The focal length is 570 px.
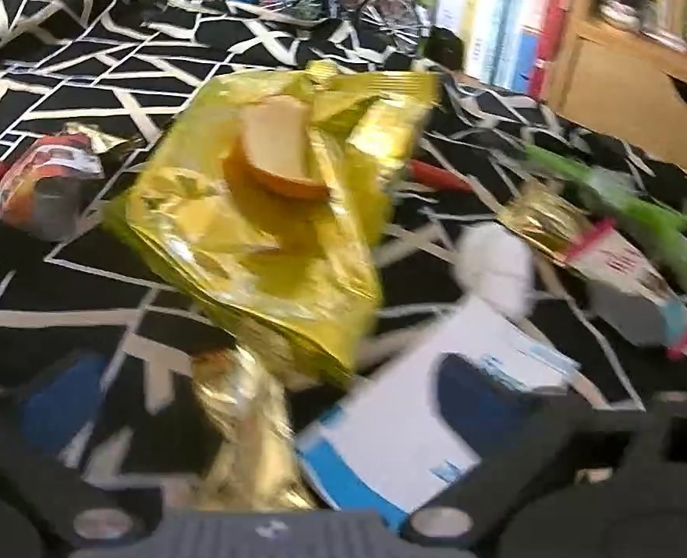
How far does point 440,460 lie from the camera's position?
0.206 m

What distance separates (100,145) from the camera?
1.046 ft

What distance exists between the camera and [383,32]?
19.39 inches

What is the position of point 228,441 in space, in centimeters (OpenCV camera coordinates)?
(-3.7, 5.5, 18.6)

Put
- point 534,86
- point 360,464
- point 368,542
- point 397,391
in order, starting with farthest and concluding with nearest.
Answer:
point 534,86
point 397,391
point 360,464
point 368,542

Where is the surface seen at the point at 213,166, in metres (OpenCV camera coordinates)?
(-0.058, -0.050, 0.252)

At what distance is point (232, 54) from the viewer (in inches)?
18.49

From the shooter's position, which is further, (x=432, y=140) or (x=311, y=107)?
(x=432, y=140)

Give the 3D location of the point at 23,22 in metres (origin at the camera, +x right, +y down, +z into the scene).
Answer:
(-0.275, -0.221, 0.414)

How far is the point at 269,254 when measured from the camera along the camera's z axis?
0.810 ft

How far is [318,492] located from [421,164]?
22.2 cm

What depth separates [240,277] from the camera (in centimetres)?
23.9

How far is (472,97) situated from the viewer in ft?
1.483

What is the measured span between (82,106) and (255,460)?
0.307 metres

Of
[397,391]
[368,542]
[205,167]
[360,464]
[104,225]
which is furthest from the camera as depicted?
[104,225]

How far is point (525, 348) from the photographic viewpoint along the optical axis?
0.813 ft

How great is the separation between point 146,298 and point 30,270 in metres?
0.062

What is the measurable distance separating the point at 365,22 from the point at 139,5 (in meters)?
0.222

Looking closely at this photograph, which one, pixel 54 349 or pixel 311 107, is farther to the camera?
pixel 311 107

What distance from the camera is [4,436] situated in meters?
0.068

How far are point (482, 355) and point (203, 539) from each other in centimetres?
20.2

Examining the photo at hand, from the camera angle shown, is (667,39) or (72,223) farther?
(667,39)

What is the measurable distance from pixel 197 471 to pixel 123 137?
23.7cm
